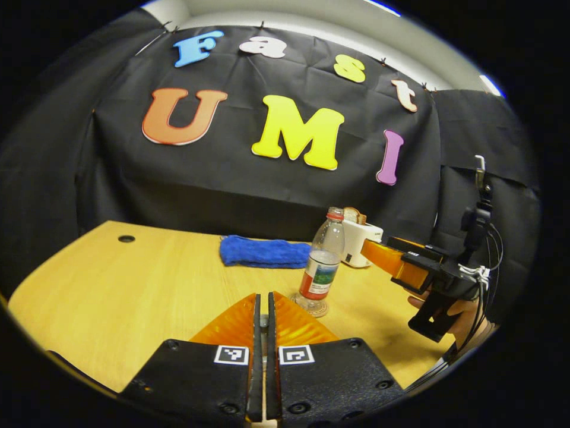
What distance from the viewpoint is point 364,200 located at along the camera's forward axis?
2.580 ft

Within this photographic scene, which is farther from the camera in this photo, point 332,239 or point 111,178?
point 111,178

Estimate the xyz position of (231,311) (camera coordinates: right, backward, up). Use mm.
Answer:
(-34, -109, -75)

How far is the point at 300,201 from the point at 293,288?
0.382 meters

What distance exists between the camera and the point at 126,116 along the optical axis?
0.444 m

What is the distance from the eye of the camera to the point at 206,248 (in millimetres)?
509

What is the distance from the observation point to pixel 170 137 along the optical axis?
53.2 cm

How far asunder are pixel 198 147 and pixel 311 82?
1.923 feet

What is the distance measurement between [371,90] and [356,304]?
1.072m

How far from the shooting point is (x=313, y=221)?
74.0 centimetres

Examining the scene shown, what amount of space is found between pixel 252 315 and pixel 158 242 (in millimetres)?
489

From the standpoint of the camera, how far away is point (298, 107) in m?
0.644

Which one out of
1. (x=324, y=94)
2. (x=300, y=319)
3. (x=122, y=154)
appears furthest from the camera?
(x=324, y=94)

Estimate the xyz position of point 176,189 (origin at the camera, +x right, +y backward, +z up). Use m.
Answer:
(-0.361, -0.558, 0.094)

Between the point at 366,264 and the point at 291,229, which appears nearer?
the point at 366,264

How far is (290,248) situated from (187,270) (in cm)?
32.2

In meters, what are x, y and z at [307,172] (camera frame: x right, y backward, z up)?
(0.087, -0.691, 0.174)

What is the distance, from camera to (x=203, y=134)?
57.0cm

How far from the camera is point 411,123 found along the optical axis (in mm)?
770

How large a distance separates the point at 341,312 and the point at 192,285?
30.0 centimetres

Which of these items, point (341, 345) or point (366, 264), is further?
point (366, 264)

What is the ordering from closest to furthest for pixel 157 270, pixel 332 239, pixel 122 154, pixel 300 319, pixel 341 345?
pixel 341 345
pixel 300 319
pixel 332 239
pixel 157 270
pixel 122 154

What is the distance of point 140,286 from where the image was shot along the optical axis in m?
0.246
